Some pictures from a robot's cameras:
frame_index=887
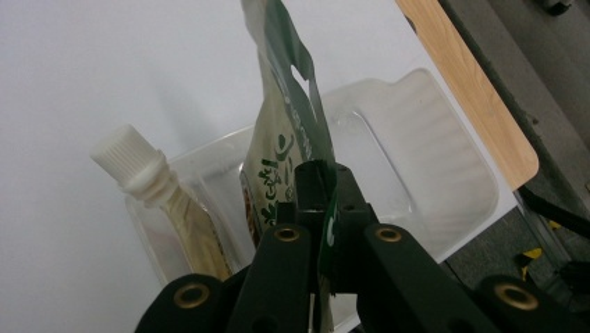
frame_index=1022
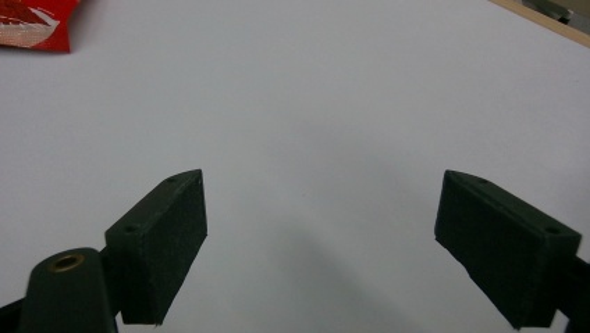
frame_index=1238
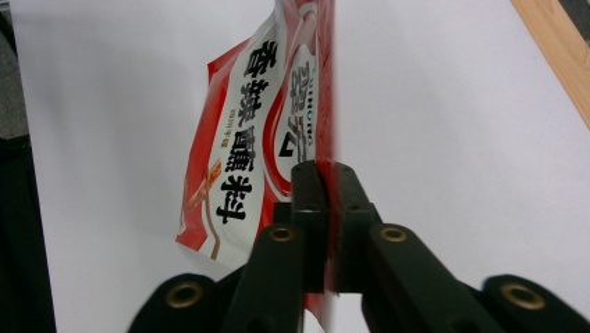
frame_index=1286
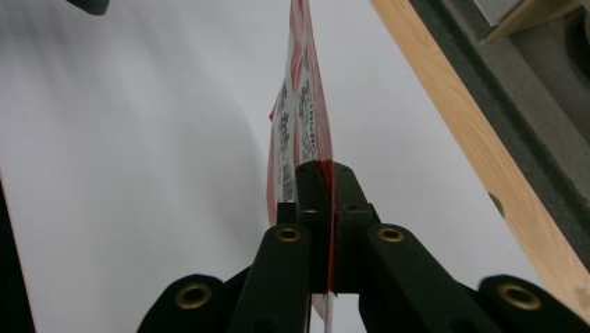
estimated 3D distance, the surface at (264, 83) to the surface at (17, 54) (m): 0.278
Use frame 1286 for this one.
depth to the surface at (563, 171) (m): 1.175
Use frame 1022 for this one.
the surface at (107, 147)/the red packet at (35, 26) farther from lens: red packet at (35, 26)
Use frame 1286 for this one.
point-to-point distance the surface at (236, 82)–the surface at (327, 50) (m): 0.135
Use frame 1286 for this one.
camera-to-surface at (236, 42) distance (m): 0.391
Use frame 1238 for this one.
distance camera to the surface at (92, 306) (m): 0.223
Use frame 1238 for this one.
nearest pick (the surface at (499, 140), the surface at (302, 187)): surface at (302, 187)
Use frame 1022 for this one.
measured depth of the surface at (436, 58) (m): 0.254
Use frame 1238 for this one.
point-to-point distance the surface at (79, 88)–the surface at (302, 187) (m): 0.274
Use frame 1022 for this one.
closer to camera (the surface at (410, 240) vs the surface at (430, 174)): surface at (410, 240)
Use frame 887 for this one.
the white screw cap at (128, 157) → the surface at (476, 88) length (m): 0.428
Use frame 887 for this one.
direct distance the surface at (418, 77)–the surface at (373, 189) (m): 0.113
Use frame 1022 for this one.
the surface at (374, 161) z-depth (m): 0.184
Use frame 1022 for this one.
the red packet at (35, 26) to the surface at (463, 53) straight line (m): 0.322
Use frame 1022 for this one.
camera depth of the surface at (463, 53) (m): 0.263
